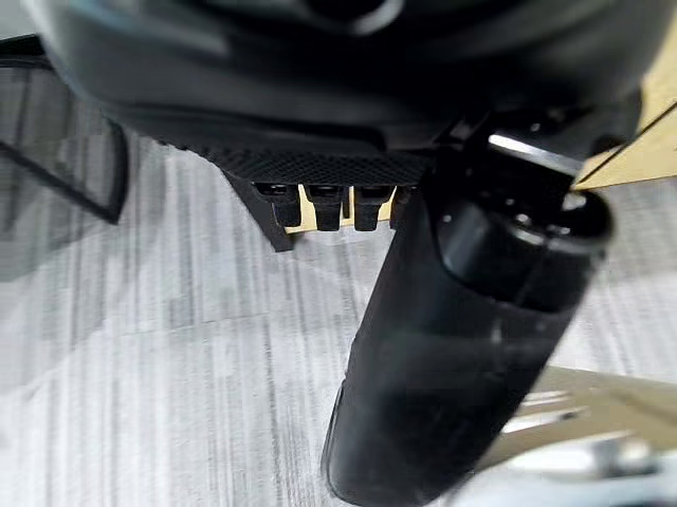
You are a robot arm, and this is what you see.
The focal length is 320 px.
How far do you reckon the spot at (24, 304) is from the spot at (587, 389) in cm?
approximately 94.7 cm
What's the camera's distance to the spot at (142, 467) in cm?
approximately 57.7 cm
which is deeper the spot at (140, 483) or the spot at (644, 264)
the spot at (644, 264)
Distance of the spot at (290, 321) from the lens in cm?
approximately 64.6 cm
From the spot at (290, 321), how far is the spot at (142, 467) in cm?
approximately 36.3 cm
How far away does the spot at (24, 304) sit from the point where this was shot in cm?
approximately 66.0 cm
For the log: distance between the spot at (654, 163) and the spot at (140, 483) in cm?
approximately 110.4 cm
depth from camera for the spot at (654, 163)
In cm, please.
approximately 59.6 cm
